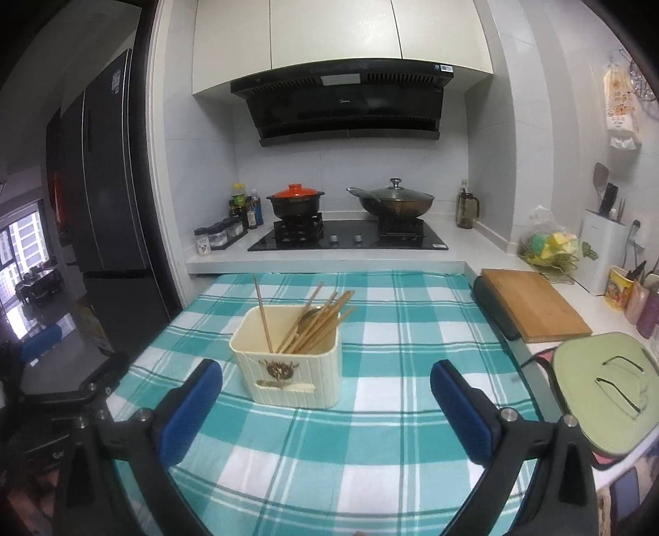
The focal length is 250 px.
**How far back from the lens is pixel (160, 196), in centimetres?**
Depth: 72.4 centimetres.

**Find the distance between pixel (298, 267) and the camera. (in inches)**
I'd say 32.9 inches.

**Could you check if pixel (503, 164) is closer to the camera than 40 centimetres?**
No.

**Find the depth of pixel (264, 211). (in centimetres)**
Its depth is about 136.0 centimetres.

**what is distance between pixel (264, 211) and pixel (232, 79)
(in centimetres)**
Around 76.1 centimetres.

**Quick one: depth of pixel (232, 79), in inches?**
Approximately 28.4 inches.

